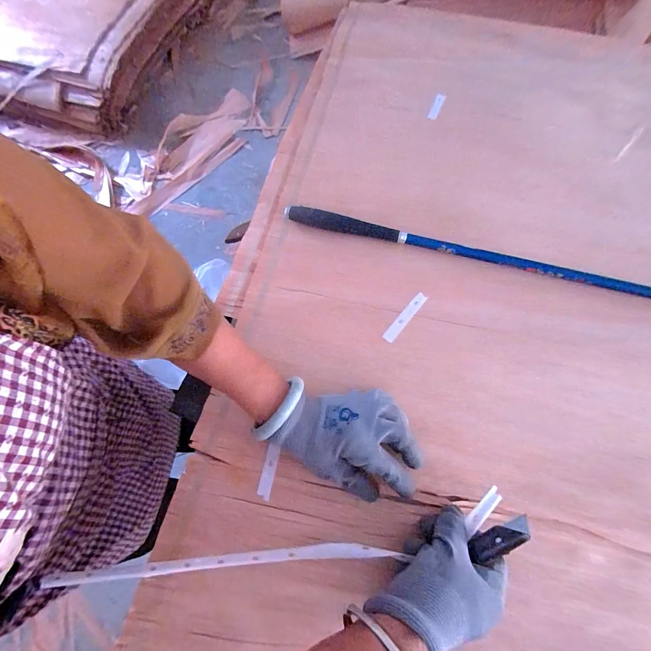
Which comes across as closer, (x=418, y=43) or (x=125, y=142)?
(x=418, y=43)

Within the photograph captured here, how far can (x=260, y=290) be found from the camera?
0.409m

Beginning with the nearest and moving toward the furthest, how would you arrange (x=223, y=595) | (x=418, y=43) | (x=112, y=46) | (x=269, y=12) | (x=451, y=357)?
(x=223, y=595), (x=451, y=357), (x=418, y=43), (x=112, y=46), (x=269, y=12)

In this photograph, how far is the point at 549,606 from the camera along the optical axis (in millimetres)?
295

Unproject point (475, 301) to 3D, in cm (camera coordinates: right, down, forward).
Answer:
(18.6, -3.0, 39.8)

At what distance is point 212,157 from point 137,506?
5.020 feet

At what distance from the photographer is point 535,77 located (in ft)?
1.750

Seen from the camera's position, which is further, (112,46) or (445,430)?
(112,46)

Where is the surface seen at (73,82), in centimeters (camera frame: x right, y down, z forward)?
(-112.0, -107.7, 142.1)

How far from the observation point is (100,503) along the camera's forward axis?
420mm

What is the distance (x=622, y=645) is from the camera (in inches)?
11.22

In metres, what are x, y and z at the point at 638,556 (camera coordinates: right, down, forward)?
(0.299, 0.221, 0.306)

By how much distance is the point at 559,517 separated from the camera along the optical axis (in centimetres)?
31.7

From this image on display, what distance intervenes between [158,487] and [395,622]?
0.515 m

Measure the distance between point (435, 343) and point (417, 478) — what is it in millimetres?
152

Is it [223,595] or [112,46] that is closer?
[223,595]

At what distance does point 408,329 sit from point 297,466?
0.202 meters

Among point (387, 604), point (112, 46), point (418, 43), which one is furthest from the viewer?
point (112, 46)

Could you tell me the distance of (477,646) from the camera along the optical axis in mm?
285

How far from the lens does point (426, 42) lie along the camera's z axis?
1.808ft

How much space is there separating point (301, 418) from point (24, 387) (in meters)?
0.205

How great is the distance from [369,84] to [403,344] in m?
0.450

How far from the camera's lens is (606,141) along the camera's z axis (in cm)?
48.4
